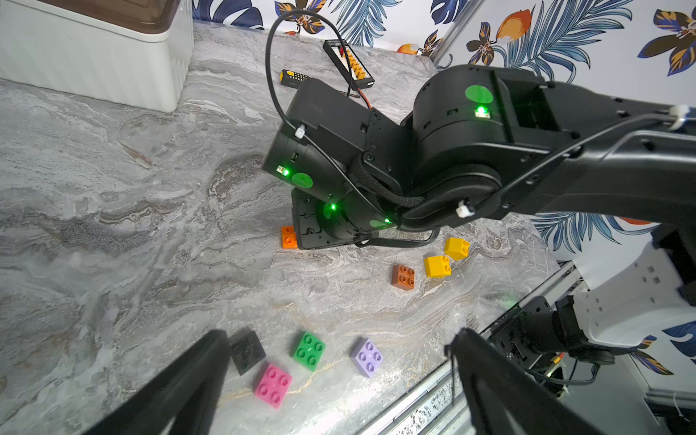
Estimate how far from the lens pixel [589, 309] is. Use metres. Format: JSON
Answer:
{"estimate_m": 0.357}
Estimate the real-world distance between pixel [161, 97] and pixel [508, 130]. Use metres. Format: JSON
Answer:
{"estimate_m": 0.428}
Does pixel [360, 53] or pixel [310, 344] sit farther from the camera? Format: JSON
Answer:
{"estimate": "pixel [360, 53]"}
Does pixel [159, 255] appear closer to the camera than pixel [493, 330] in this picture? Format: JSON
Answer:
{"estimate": true}
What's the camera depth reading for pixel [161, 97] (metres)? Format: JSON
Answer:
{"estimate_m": 0.350}
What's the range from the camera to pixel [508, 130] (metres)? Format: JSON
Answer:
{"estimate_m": 0.137}
